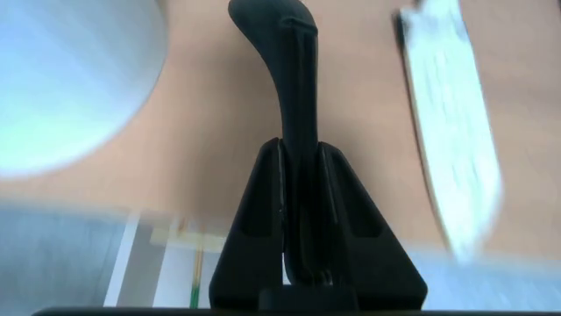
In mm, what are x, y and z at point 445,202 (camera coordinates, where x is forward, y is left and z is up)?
(185, -107, -29)

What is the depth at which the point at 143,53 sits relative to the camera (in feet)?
0.620

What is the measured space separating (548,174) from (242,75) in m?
0.228

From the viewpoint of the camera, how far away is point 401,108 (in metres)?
0.209

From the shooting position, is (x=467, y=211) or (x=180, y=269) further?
(x=180, y=269)

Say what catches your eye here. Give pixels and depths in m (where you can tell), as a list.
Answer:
- holder (70, 80)
- knife (447, 123): 0.201 m

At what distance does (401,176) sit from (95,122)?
7.81 inches

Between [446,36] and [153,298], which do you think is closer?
[446,36]

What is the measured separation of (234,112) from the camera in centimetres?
20.5

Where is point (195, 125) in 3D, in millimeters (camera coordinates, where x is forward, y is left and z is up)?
(201, 59, 22)

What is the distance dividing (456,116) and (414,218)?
0.267 ft

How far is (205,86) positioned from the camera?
0.693 ft

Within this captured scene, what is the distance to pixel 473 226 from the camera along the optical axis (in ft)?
0.605

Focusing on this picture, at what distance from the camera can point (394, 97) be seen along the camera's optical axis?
212 millimetres

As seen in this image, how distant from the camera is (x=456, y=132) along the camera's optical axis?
0.199m

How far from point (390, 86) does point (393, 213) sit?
9.5 centimetres

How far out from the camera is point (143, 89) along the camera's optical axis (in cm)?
19.9
